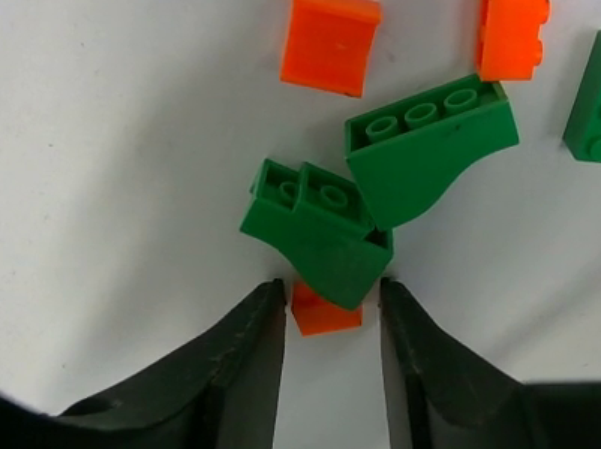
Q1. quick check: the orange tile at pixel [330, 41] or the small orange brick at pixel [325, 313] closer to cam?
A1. the orange tile

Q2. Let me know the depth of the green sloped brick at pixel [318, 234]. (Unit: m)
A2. 0.121 metres

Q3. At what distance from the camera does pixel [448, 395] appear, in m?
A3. 0.073 metres

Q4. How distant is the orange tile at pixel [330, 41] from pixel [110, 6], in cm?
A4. 4.2 centimetres

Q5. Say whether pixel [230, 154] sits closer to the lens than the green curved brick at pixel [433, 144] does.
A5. no

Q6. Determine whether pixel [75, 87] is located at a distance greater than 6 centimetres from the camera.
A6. yes

